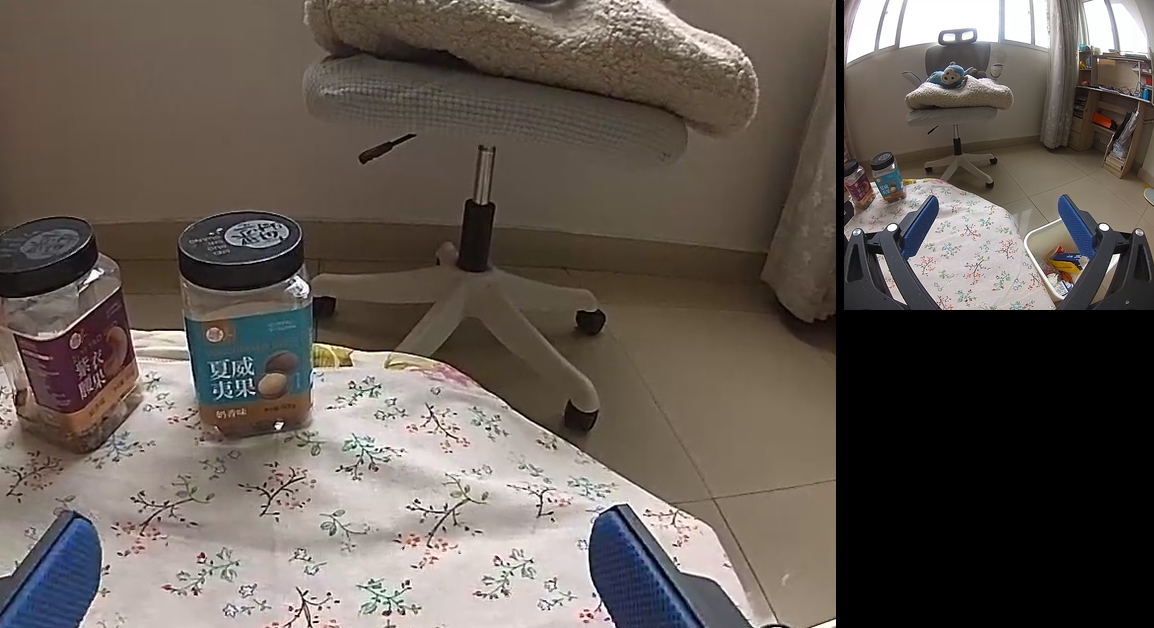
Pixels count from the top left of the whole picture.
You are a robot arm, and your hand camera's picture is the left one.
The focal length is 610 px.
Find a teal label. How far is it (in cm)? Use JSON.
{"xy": [248, 330], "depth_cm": 42.6}
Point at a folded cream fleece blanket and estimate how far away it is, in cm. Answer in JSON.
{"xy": [536, 31], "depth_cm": 56.7}
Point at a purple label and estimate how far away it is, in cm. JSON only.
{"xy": [67, 345], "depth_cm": 40.6}
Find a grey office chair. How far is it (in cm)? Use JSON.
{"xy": [497, 111], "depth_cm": 61.3}
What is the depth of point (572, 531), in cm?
40.9
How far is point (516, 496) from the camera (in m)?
0.430
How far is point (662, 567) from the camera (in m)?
0.087
